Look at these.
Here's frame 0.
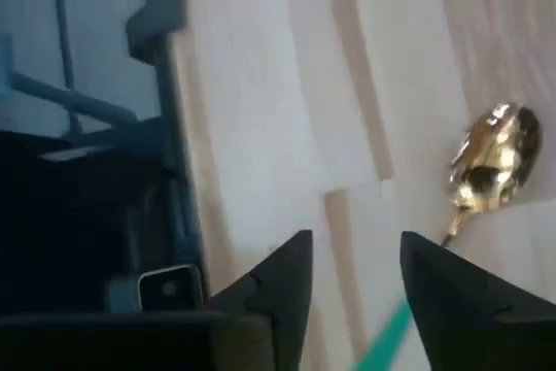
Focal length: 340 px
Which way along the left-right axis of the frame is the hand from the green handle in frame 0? Left.
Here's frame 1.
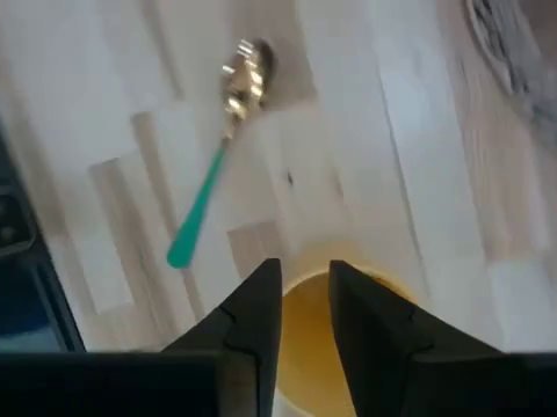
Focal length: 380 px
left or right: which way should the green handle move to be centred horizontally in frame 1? Right.
